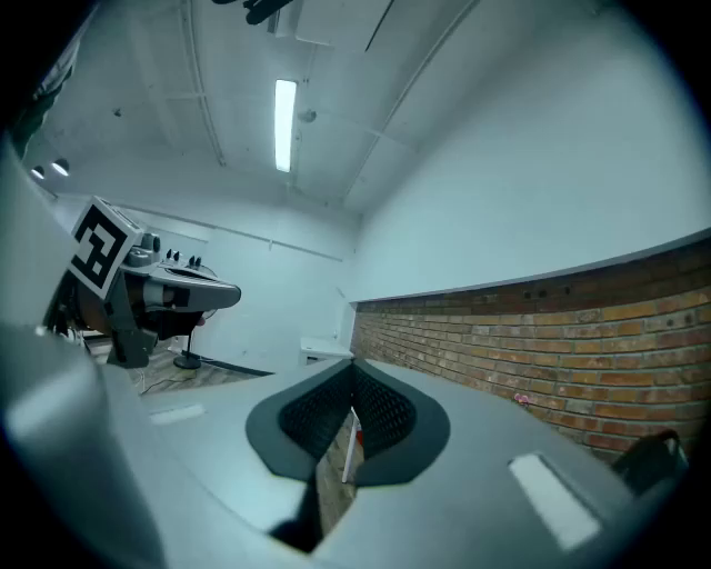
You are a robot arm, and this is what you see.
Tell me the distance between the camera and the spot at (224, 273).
2.20 metres

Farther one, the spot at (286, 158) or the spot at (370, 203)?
the spot at (370, 203)

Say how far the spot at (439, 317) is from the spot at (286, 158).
2.40 metres

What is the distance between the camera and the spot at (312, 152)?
1.98 metres

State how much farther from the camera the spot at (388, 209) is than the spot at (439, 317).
0.91 metres

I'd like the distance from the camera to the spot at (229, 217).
2.29 metres

